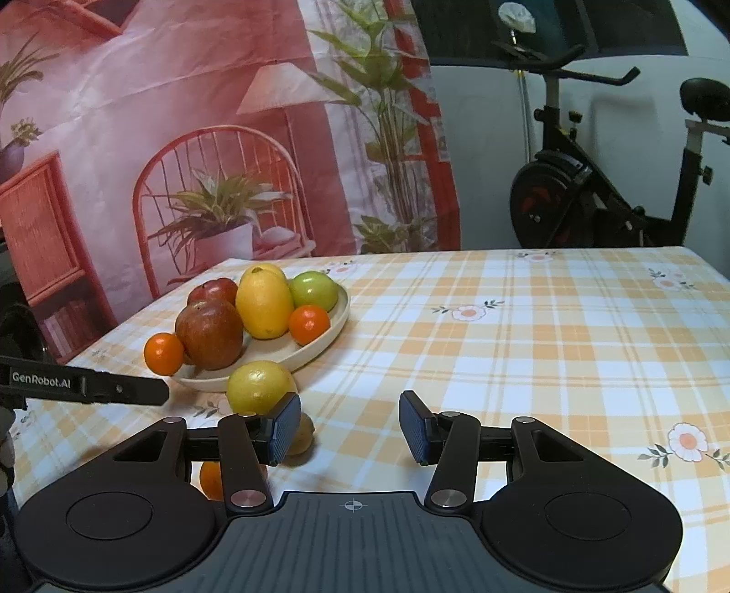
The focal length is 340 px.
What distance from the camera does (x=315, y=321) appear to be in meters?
0.285

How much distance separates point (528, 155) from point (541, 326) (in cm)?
150.9

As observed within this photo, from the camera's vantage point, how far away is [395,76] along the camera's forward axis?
31.01 inches

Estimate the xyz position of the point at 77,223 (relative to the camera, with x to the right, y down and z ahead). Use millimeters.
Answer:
(-602, -211, 551)

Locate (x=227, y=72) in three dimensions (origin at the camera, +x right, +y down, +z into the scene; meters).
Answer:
(-0.282, -0.571, 0.599)

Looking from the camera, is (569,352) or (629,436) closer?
(629,436)

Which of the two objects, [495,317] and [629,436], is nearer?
[629,436]

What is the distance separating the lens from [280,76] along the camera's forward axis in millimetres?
660

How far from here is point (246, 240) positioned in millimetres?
766

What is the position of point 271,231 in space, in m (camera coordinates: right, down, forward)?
(-0.189, -0.210, 0.793)

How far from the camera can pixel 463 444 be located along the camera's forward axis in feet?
0.265

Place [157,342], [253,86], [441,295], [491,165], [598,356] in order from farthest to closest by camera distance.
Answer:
[491,165] > [253,86] > [441,295] > [157,342] > [598,356]

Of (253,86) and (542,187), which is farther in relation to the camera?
(542,187)

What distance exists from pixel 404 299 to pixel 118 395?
27.7 centimetres

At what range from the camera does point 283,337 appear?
1.053ft

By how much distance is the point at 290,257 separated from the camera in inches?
32.85

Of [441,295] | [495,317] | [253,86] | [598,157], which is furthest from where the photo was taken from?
[598,157]

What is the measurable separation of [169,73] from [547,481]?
88.1 cm

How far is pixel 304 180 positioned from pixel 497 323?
66.7cm

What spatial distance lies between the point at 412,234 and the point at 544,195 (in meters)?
0.622

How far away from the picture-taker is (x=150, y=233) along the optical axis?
653 millimetres

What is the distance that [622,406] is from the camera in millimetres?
152

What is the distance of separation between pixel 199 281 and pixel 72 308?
0.353 m
